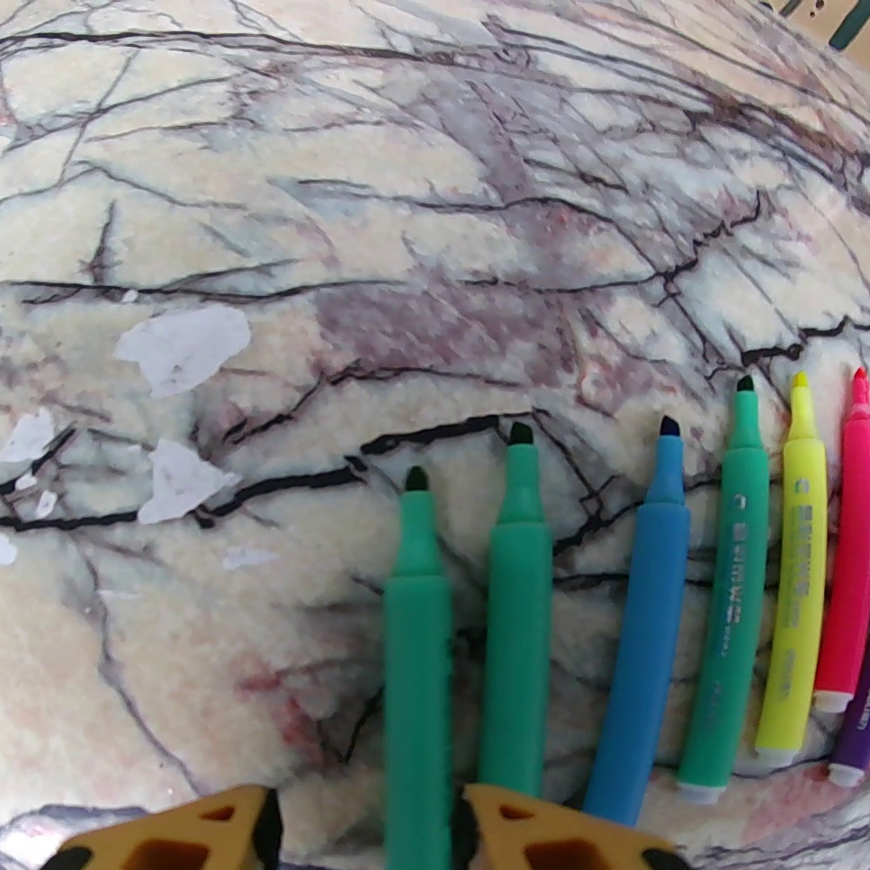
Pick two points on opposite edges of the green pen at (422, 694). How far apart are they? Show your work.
Physical size: about 1.4 cm
Edges: (384, 694), (450, 694)
Size in the image = 450 - 384 = 66 px
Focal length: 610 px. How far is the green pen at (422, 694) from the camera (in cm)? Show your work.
Depth = focal length * physical size / size in the image = 610 * 1.4 / 66 = 12.9 cm
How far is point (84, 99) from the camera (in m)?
0.18
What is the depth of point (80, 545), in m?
0.14
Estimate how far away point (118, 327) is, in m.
0.15
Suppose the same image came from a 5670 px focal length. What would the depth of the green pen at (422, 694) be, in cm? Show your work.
Depth = focal length * physical size / size in the image = 5670 * 1.4 / 66 = 120.3 cm
